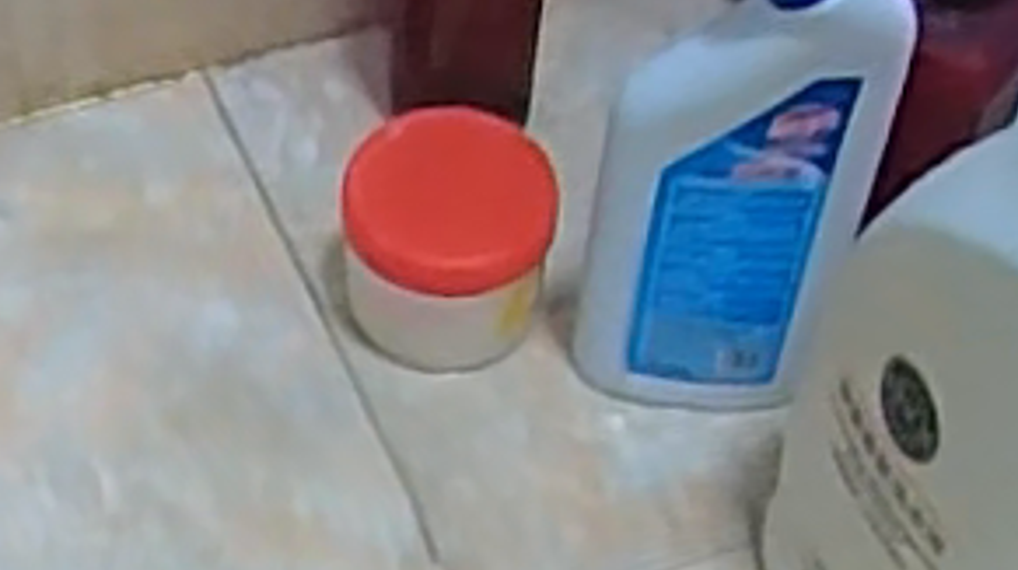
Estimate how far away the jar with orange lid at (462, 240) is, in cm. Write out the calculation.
Endpoints: (449, 106), (449, 372)
True size ≈ 10.2 cm
Size in the image = 372 − 106 = 266 px
Focal length ≈ 1970 px
Depth = focal length × true size ÷ size in the image = 1970 × 10.2 ÷ 266 = 75.5 cm
